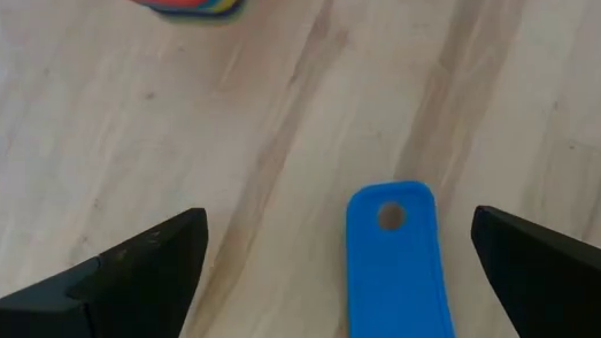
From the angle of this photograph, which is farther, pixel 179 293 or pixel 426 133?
pixel 426 133

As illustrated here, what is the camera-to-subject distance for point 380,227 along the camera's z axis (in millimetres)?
117

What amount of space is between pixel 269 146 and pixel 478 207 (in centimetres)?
7.3

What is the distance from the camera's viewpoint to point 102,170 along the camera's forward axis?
12.7 centimetres

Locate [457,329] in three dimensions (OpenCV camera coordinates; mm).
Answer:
(52, 53, 122)

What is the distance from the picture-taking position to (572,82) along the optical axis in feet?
0.43

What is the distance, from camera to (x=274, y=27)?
133 mm

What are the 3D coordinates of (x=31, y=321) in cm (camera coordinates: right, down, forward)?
(-3.5, 2.0, 4.9)

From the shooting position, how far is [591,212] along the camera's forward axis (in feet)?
0.41

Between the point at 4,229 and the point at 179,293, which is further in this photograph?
the point at 4,229

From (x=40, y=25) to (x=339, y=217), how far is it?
0.12 meters

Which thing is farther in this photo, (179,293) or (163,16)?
(163,16)

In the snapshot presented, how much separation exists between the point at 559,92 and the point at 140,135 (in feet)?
0.49

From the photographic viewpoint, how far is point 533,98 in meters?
0.13

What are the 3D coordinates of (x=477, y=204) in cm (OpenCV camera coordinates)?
(6.1, 1.2, 12.6)

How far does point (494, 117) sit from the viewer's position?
130 mm

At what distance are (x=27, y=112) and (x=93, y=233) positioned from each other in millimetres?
49

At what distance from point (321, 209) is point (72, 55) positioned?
10.2cm

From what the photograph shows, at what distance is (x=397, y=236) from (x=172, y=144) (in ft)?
0.26

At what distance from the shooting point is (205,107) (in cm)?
12.9

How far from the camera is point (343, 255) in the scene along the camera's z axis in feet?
0.41
